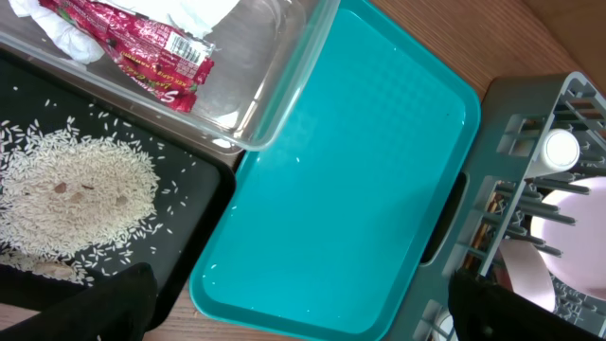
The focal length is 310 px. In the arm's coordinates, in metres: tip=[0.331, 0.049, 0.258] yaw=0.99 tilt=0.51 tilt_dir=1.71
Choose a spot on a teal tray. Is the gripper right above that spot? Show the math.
Teal tray: pixel (304, 271)
Spot straight below the gripper: (209, 172)
Gap right in the image ≈ 0.114 m
Gap up in the image ≈ -0.134 m
Image right, in the arm's axes = (cos(yaw), sin(yaw)) = (cos(0.99), sin(0.99)) = (0.549, 0.836)
Image up, in the arm's axes = (-sin(yaw), cos(yaw)) = (-0.836, 0.549)
Move = gap right × image right + gap up × image up = 0.114 × (0.549, 0.836) + (-0.134) × (-0.836, 0.549) = (0.175, 0.022) m
Goal = tip + move = (0.331, 0.049) + (0.175, 0.022) = (0.506, 0.071) m
Length of the move = √(0.175² + 0.022²) = 0.176 m
Lined up (within 0.02 m)? 0.176 ≥ 0.02, so no
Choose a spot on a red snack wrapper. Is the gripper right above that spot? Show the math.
Red snack wrapper: pixel (163, 58)
Spot straight below the gripper: (209, 172)
Gap right in the image ≈ -0.042 m
Gap up in the image ≈ 0.109 m
Image right, in the arm's axes = (cos(yaw), sin(yaw)) = (cos(0.99), sin(0.99)) = (0.549, 0.836)
Image up, in the arm's axes = (-sin(yaw), cos(yaw)) = (-0.836, 0.549)
Move = gap right × image right + gap up × image up = -0.042 × (0.549, 0.836) + 0.109 × (-0.836, 0.549) = (-0.114, 0.025) m
Goal = tip + move = (0.331, 0.049) + (-0.114, 0.025) = (0.217, 0.074) m
Length of the move = √((-0.114)² + 0.025²) = 0.117 m
Lined up (within 0.02 m)? 0.117 ≥ 0.02, so no
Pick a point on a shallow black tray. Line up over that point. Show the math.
Shallow black tray: pixel (30, 292)
Spot straight below the gripper: (209, 172)
Gap right in the image ≈ -0.165 m
Gap up in the image ≈ -0.107 m
Image right, in the arm's axes = (cos(yaw), sin(yaw)) = (cos(0.99), sin(0.99)) = (0.549, 0.836)
Image up, in the arm's axes = (-sin(yaw), cos(yaw)) = (-0.836, 0.549)
Move = gap right × image right + gap up × image up = -0.165 × (0.549, 0.836) + (-0.107) × (-0.836, 0.549) = (-0.001, -0.197) m
Goal = tip + move = (0.331, 0.049) + (-0.001, -0.197) = (0.330, -0.148) m
Length of the move = √((-0.001)² + (-0.197)²) = 0.197 m
Already lined up (within 0.02 m)? 0.197 ≥ 0.02, so no
